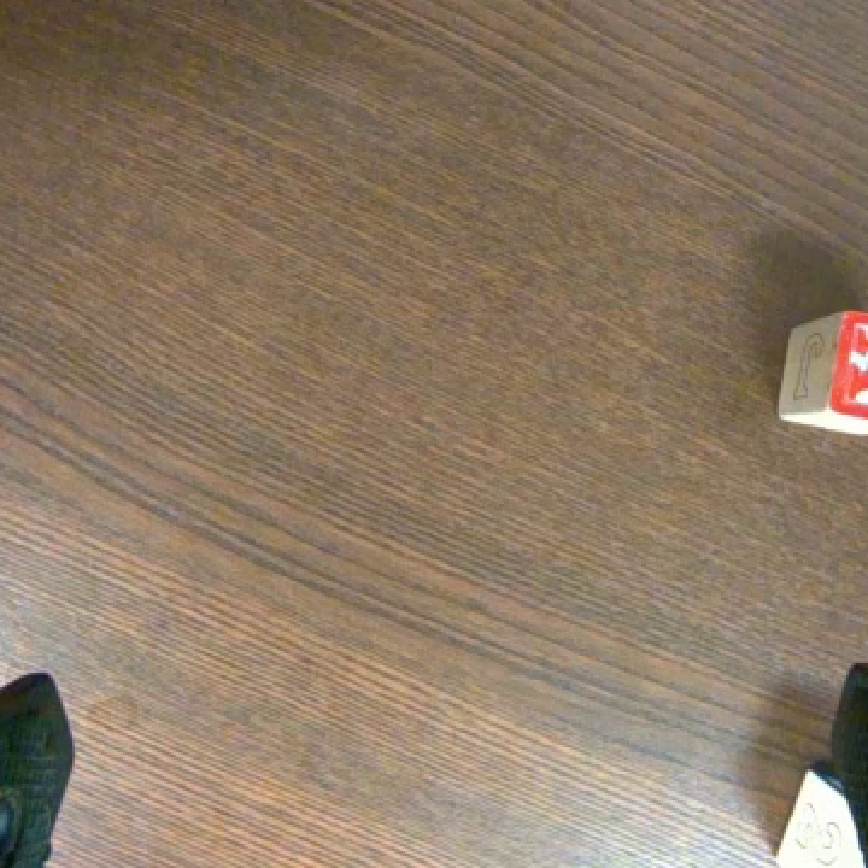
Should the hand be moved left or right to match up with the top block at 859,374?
right
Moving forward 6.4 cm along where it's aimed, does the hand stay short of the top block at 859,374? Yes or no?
yes
